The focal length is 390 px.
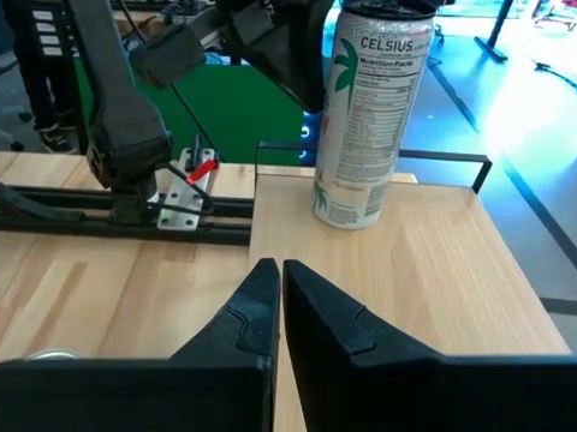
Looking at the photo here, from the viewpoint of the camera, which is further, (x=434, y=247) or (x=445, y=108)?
(x=445, y=108)

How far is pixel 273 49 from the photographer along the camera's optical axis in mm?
234

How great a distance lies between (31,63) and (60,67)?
0.130 m

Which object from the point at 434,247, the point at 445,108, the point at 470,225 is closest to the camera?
the point at 434,247

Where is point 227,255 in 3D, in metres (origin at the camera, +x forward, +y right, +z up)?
(0.483, -0.076, -0.048)

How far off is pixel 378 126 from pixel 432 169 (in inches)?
84.75

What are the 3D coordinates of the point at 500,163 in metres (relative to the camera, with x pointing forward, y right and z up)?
(2.392, 1.226, 0.305)

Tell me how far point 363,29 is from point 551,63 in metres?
4.372

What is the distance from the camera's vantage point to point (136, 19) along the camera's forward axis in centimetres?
128.6

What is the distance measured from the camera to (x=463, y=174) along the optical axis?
2.259 meters

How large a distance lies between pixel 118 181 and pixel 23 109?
2.540 m

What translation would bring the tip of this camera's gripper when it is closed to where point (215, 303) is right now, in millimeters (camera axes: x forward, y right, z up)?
(317, -80, -78)

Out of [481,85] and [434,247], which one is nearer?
[434,247]

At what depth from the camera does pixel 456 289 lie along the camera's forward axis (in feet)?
0.909

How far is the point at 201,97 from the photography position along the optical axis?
1.369 metres

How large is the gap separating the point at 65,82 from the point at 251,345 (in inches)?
74.82

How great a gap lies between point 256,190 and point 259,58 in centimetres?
13.2

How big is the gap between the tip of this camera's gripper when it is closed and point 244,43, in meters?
0.163

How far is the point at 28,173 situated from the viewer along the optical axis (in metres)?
0.579

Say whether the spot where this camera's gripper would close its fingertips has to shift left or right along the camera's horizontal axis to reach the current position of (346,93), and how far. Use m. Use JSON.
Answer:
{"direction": "right", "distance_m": 0.036}

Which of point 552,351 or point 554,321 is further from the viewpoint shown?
point 554,321

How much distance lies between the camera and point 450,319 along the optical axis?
0.843ft

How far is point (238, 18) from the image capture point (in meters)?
0.215

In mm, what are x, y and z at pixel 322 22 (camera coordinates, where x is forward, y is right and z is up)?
(241, 20, 119)

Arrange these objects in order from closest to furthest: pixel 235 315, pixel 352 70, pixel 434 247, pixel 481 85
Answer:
pixel 235 315, pixel 352 70, pixel 434 247, pixel 481 85

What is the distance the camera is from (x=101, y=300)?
41.3cm

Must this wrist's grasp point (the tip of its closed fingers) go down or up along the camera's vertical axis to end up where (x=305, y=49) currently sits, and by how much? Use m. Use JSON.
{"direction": "up", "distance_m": 0.123}
